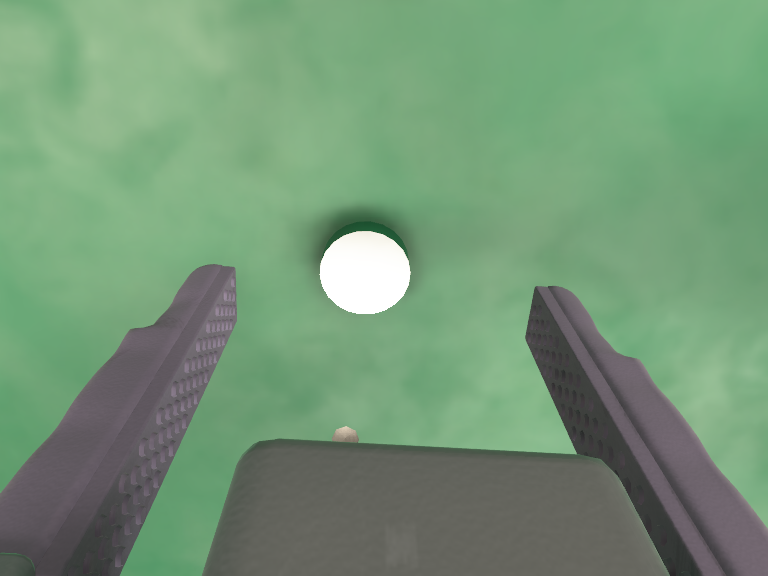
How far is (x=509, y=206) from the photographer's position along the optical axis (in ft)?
0.665

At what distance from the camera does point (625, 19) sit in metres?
0.179

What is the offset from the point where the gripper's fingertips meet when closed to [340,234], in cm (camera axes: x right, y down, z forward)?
(-1.4, -2.2, 3.1)

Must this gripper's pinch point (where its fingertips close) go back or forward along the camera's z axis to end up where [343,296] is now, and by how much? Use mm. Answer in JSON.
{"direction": "forward", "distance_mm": 36}

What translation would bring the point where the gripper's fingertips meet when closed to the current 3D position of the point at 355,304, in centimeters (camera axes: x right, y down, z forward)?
(-1.0, 0.1, 3.8)

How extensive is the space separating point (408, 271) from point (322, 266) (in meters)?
0.028

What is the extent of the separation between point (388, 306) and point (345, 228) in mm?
30

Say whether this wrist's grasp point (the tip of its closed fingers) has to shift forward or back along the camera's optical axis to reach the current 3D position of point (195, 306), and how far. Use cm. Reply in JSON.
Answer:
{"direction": "back", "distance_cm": 2.9}

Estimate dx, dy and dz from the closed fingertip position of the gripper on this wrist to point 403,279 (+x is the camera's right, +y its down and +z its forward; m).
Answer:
(0.006, -0.007, 0.034)

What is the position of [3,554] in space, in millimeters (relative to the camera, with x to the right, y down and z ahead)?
(-45, 31, 72)

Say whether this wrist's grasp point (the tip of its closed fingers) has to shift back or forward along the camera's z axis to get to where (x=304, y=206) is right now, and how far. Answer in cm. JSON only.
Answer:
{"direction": "forward", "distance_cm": 3.3}

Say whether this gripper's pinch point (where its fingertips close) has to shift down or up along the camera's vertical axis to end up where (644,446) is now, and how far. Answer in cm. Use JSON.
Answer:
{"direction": "down", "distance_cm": 2.3}

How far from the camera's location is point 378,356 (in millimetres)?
226

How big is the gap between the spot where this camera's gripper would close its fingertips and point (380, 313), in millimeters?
51

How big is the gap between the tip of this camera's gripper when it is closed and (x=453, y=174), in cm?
5.5

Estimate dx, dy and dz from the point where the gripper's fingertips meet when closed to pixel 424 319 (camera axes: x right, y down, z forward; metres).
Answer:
(0.015, 0.007, 0.051)

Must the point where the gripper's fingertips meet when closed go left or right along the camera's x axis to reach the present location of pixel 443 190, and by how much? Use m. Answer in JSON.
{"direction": "right", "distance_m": 0.020}

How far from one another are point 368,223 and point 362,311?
0.030 m

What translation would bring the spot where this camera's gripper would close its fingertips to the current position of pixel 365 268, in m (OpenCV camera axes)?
(-0.006, -0.011, 0.032)

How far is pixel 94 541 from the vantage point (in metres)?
0.083
